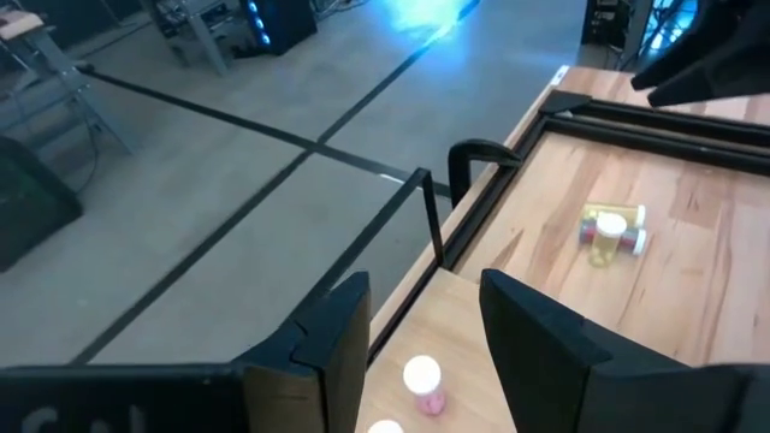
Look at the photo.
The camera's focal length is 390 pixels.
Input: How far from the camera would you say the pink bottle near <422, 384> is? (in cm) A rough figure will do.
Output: around 27 centimeters
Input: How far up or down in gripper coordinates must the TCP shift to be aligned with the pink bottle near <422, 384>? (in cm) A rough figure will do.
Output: down 14 centimeters
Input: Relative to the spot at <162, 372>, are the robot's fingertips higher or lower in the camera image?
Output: higher
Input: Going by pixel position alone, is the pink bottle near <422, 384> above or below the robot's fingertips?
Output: below
